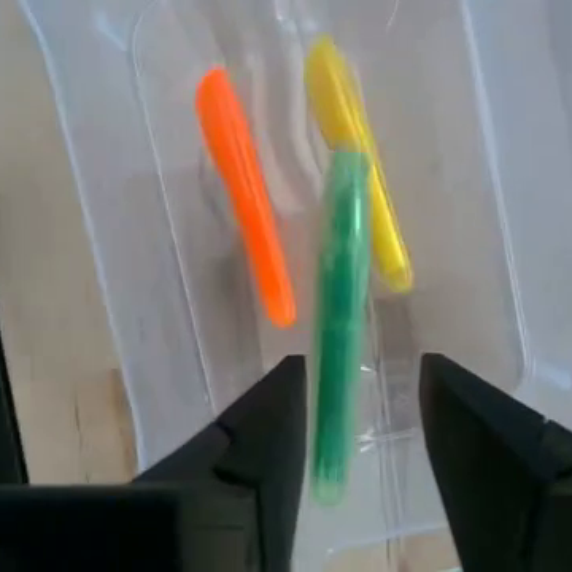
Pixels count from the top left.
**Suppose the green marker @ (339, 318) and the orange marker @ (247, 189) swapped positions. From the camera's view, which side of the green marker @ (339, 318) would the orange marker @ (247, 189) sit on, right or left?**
Right.

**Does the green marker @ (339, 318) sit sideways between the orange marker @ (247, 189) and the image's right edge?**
Yes.

